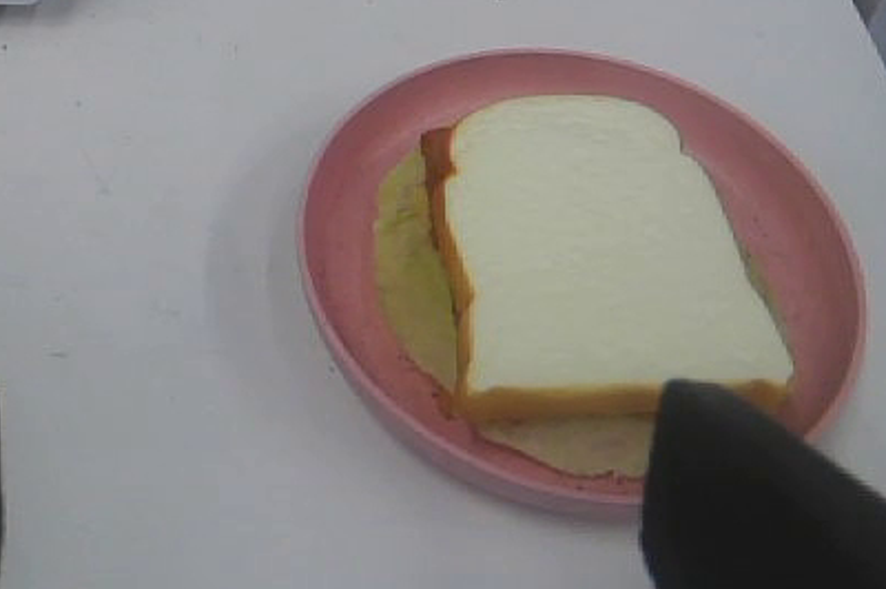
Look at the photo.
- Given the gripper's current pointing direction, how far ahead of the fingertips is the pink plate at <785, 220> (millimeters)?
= 305
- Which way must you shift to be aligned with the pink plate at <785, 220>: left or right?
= right
